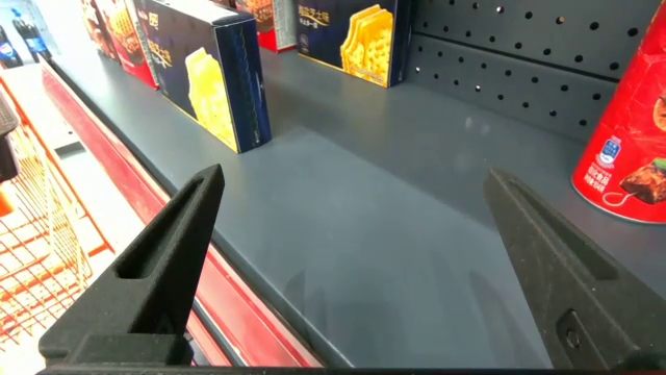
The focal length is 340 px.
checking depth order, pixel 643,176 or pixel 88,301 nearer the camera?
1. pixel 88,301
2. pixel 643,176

1. pixel 88,301

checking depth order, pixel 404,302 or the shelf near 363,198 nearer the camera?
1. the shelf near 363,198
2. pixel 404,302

2. pixel 404,302

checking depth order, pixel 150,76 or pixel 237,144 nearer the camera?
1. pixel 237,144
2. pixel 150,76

1. pixel 237,144

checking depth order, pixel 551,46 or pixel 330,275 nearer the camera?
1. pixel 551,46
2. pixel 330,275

2. pixel 330,275

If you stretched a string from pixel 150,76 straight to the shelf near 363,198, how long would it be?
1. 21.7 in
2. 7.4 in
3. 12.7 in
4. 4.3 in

3. 12.7 in

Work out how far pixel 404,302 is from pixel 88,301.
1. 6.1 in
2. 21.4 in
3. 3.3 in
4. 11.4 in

1. 6.1 in

